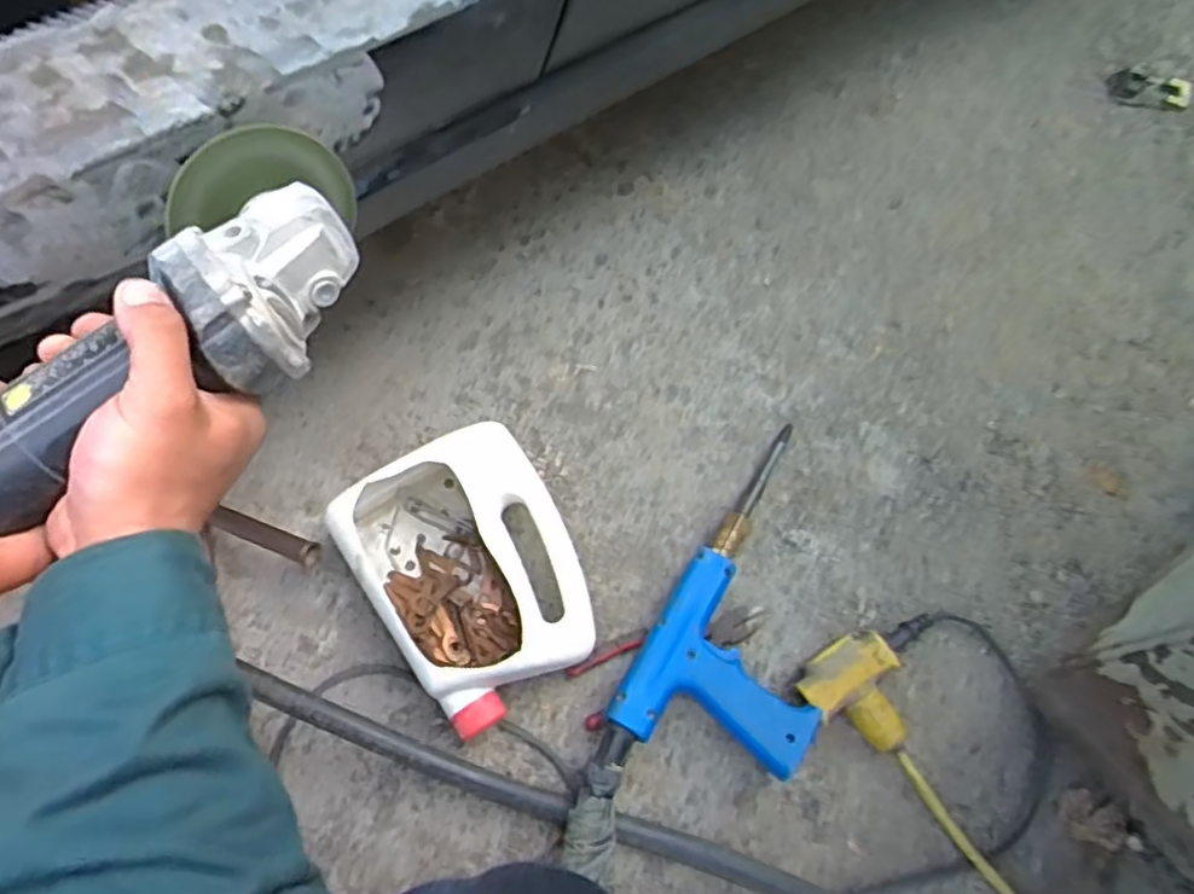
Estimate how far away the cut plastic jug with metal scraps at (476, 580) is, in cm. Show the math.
Edges: (356, 482), (501, 720)
Actual size ≈ 24.4 cm
Size in pixels = √((501 − 356)² + (720 − 482)²) = 279 px
Focal length ≈ 750 px
Depth = focal length × actual size / size in pixels = 750 × 24.4 / 279 = 65.6 cm
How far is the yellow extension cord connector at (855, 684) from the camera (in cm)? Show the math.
Edges: (876, 632), (876, 749)
Actual size ≈ 9.7 cm
Size in pixels = 749 − 632 = 117 px
Depth = focal length × actual size / size in pixels = 750 × 9.7 / 117 = 62.2 cm
